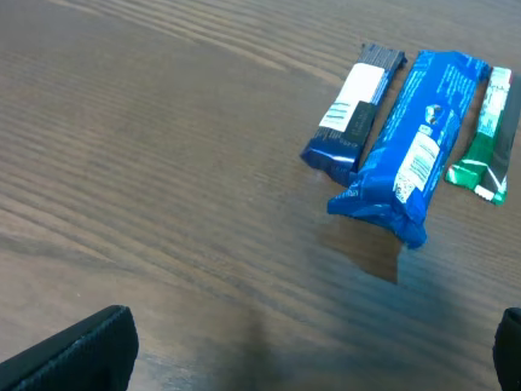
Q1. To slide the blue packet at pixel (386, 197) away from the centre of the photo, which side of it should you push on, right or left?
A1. left

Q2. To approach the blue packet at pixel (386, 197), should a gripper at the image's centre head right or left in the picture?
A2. right

